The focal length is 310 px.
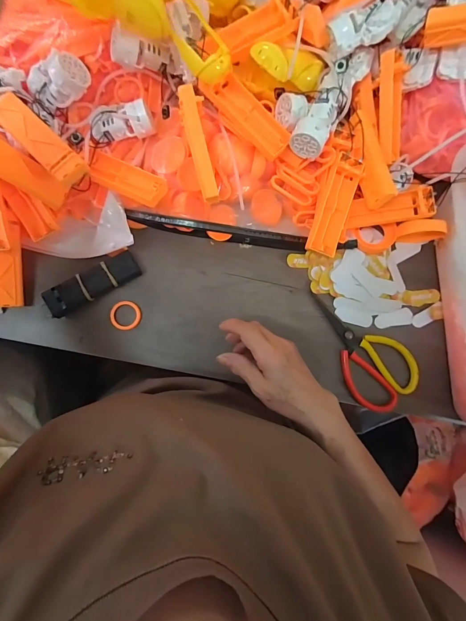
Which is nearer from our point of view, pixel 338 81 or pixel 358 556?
pixel 358 556

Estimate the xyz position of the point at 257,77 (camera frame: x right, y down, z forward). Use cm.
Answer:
(2.9, -28.2, 37.9)

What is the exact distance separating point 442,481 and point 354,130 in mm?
657

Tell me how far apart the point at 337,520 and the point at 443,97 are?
0.441 metres

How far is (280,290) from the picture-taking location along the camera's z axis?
15.89 inches

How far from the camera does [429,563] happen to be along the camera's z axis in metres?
0.314

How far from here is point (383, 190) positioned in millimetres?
346

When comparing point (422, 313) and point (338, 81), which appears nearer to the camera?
point (338, 81)

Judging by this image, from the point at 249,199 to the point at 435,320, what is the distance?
11.42 inches

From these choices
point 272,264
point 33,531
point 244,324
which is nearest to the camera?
point 33,531

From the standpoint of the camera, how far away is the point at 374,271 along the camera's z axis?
403 mm

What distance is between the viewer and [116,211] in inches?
13.81

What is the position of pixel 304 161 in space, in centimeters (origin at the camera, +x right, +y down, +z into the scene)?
(8.0, -16.8, 35.2)

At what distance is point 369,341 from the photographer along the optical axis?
1.315 ft

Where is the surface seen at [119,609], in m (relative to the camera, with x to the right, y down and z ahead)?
(-0.052, 0.136, 0.143)

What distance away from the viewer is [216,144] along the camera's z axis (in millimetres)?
346

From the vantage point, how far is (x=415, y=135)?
37.6cm

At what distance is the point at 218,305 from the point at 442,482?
1.933 feet

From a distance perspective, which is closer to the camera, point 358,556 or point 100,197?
point 358,556

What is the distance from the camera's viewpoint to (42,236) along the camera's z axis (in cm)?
36.5

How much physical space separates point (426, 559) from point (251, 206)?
1.386 feet

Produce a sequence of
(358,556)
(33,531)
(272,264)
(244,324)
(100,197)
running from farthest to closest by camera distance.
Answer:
(272,264) → (100,197) → (244,324) → (358,556) → (33,531)

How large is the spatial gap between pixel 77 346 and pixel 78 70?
0.302 metres
